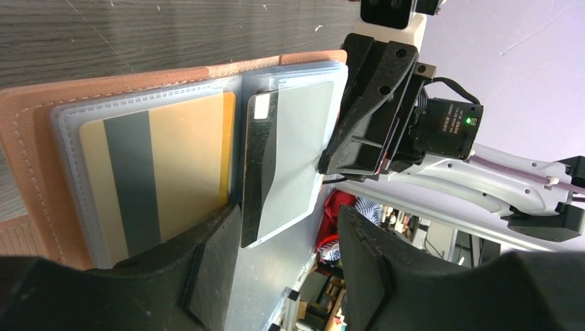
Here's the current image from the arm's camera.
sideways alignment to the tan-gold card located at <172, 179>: Left 42mm
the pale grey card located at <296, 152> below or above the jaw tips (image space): Above
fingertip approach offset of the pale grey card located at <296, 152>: 24mm
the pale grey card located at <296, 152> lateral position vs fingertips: Right 5mm
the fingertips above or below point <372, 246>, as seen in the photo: Above
